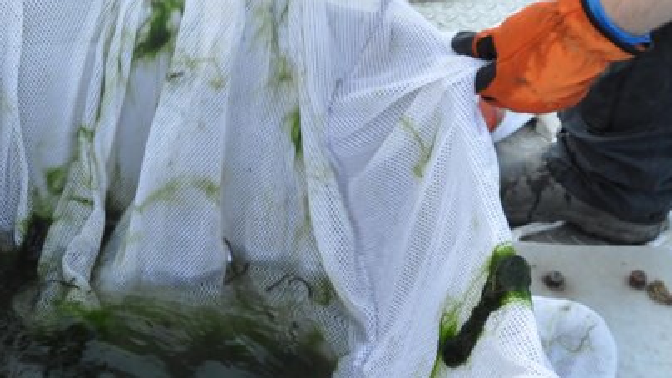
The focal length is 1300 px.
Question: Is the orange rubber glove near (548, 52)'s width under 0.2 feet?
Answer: no

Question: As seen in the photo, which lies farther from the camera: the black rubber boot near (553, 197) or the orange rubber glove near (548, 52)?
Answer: the black rubber boot

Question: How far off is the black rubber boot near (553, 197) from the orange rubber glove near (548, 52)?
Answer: 1.7 feet

